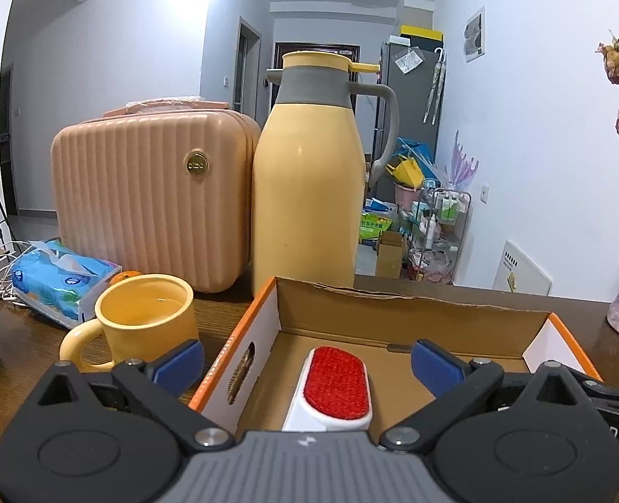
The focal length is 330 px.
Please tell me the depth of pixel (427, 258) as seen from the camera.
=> roughly 200.7 centimetres
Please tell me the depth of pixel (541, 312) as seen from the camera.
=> roughly 29.8 centimetres
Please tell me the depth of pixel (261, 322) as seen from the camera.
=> roughly 29.5 centimetres
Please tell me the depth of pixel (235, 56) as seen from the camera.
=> roughly 284.1 centimetres
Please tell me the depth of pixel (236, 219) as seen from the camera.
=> roughly 37.5 centimetres
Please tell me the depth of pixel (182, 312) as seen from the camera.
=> roughly 25.7 centimetres
